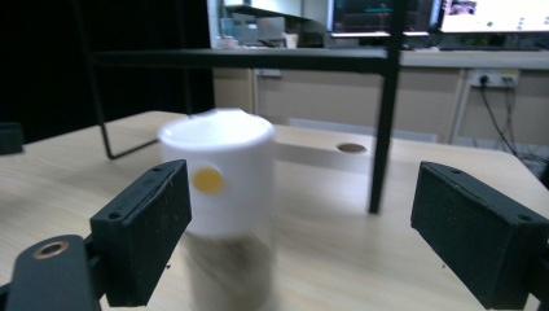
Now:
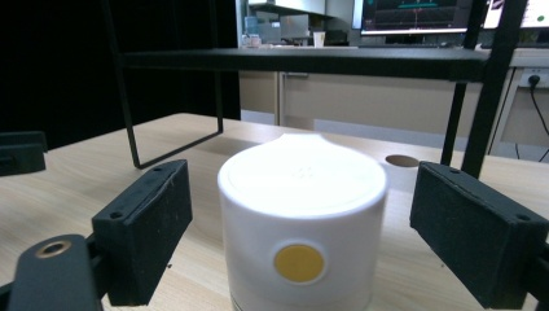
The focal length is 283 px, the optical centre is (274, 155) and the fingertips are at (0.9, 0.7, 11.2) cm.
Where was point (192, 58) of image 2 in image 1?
[162, 56]
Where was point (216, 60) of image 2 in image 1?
[181, 58]
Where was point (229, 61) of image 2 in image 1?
[193, 59]
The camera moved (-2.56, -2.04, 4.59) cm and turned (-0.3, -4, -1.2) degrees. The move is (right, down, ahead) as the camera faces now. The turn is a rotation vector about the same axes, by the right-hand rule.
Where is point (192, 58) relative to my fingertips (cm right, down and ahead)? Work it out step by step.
In image 1: (162, 56)
Lens distortion: small
Without the rotation = (162, 56) rotated by (0.3, 4, 1.2) degrees = (186, 55)
Parallax in x = 186 - 192 = -6 px, too small to triangulate
Depth by eye ≈ 29.3 cm
Right of the camera = (x - centre x) · depth / focal length = (192 - 274) · 29.3 / 283 = -8.5 cm
Down from the camera = (y - centre y) · depth / focal length = (58 - 155) · 29.3 / 283 = -10.0 cm
Offset = (right, down, depth) - fingertips = (-8.5, -10.0, 29.3) - (0.9, 0.7, 11.2) = (-9.4, -10.7, 18.1) cm
Between the fingers? no
